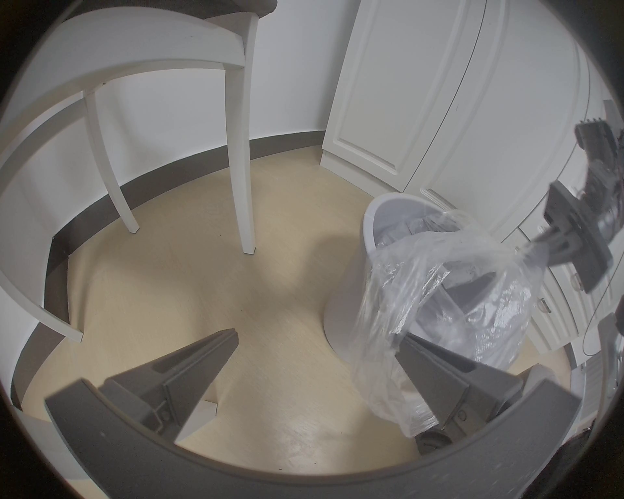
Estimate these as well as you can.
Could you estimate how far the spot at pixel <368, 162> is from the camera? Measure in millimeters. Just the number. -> 591
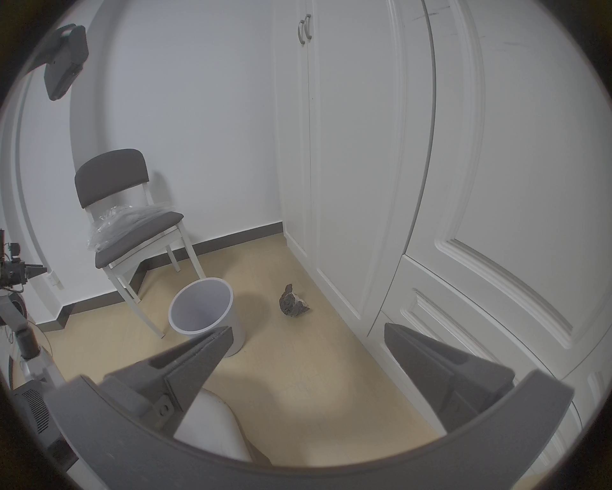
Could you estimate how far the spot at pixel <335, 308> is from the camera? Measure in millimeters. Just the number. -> 691
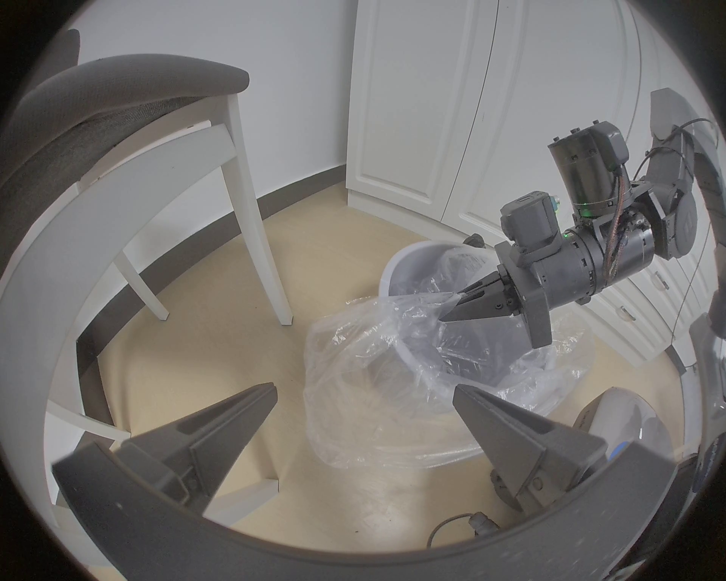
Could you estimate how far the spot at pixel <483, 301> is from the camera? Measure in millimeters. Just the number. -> 156
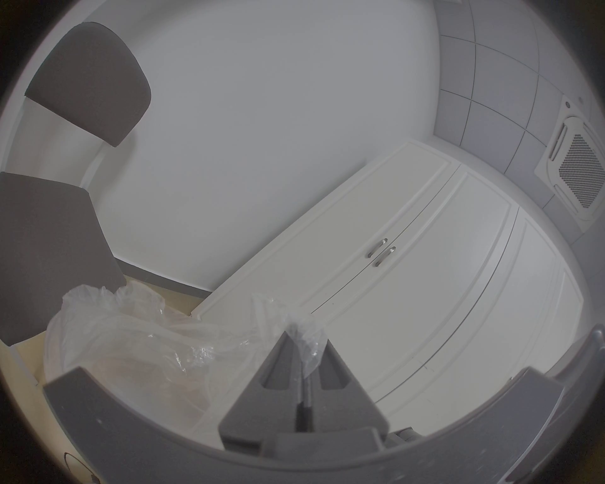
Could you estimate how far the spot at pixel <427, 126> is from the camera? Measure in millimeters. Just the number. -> 1193
